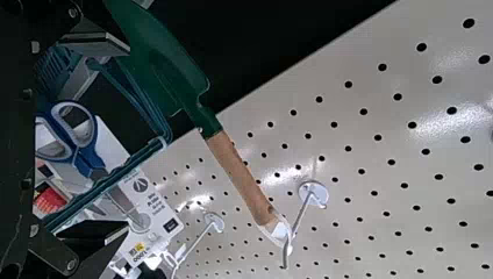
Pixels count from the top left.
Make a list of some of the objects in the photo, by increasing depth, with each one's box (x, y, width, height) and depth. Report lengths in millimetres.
1. green garden trowel: [103, 0, 181, 242], 186 mm
2. white pegboard: [143, 0, 350, 279], 220 mm
3. blue handled scissors: [36, 101, 71, 79], 273 mm
4. white pegboard hook: [283, 180, 46, 90], 286 mm
5. teal wire basket: [34, 46, 138, 187], 315 mm
6. white pegboard hook: [167, 213, 59, 66], 381 mm

